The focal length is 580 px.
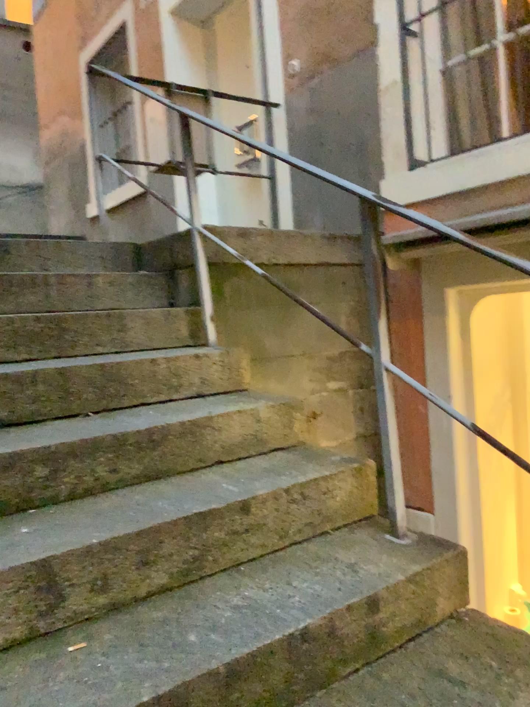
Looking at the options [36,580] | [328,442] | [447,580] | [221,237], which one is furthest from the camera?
[328,442]

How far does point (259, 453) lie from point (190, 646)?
852 millimetres

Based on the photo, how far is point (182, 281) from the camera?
2586 millimetres

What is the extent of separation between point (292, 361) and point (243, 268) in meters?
0.53

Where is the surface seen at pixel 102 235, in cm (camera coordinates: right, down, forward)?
(-81, -56, 294)

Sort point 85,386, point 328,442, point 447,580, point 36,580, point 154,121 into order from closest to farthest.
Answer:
point 36,580
point 447,580
point 85,386
point 328,442
point 154,121

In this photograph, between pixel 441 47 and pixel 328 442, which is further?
pixel 441 47

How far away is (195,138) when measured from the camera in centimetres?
394

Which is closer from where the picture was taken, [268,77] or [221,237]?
[221,237]

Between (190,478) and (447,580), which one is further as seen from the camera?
(190,478)

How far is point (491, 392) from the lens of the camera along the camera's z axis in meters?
2.96

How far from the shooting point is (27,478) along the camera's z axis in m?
1.47

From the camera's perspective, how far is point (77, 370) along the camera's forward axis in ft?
6.14

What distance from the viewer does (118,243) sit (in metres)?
2.90

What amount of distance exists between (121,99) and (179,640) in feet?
10.2

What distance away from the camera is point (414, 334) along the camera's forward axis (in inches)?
115

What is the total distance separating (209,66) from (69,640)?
14.8 ft

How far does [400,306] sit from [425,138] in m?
0.94

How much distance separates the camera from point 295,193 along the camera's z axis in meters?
3.50

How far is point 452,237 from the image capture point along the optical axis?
235 centimetres

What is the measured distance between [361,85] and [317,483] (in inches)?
90.3

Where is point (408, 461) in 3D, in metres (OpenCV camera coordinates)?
(0.74, 0.59, 2.97)

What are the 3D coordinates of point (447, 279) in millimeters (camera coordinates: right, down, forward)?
(867, -316, 2764)
